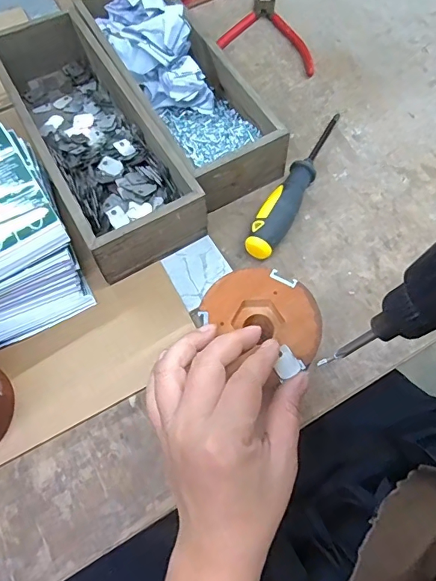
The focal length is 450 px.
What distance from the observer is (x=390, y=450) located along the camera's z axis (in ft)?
1.229

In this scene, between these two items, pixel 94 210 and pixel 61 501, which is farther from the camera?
pixel 94 210

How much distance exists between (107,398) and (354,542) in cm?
20.6

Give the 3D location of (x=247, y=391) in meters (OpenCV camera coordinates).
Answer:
(0.015, 0.053, 0.237)

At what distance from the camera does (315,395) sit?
0.362 metres

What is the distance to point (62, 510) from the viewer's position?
333 mm

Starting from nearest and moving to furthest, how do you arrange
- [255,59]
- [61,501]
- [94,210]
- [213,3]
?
[61,501] < [94,210] < [255,59] < [213,3]

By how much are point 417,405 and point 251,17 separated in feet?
1.580

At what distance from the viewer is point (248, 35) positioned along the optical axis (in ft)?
1.738

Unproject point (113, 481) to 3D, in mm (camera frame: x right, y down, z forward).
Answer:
(-78, 142, 340)

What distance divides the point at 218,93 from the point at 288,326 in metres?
0.303

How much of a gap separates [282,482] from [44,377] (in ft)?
0.711

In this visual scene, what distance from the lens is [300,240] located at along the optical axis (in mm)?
417

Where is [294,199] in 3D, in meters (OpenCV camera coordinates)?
(0.071, -0.084, 0.408)

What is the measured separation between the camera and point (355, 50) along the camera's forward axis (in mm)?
517

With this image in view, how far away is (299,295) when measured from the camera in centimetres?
29.1

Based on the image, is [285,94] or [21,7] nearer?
[285,94]

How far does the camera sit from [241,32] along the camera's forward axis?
534 mm

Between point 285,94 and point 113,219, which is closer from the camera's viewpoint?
point 113,219

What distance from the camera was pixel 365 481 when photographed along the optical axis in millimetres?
372

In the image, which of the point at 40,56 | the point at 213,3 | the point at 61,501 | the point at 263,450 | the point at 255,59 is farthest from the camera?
the point at 213,3

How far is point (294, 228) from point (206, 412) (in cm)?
23.9

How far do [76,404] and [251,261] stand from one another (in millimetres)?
190
